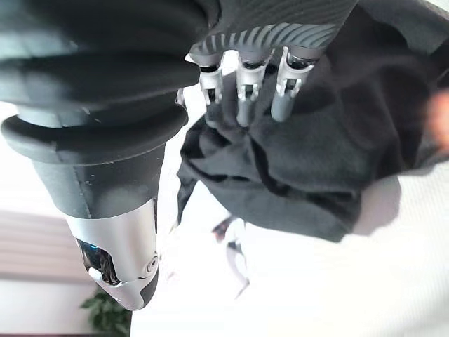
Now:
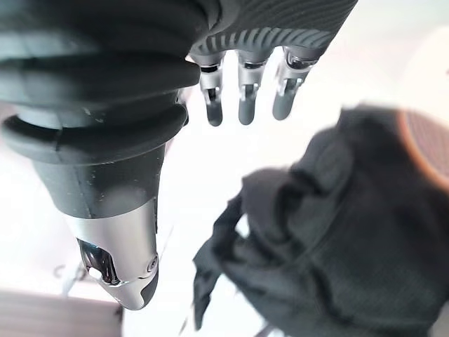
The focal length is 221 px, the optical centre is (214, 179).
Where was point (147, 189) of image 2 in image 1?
on the gripper
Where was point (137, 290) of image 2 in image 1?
on the gripper
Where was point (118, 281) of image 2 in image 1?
on the gripper
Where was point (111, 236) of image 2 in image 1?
on the gripper
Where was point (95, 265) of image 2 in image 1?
on the gripper
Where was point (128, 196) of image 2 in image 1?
on the gripper
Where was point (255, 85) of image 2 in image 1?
on the gripper
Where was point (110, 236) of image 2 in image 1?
on the gripper
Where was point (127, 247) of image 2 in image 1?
on the gripper
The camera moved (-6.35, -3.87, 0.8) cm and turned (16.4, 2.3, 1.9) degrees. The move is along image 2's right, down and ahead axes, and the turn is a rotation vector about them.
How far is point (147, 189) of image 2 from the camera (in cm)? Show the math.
Same point in image 1: it moves with the camera, so can't triangulate
Depth by eye ~ 7.4 cm
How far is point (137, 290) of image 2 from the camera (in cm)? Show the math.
Same point in image 1: it moves with the camera, so can't triangulate
Depth by eye ~ 9.8 cm
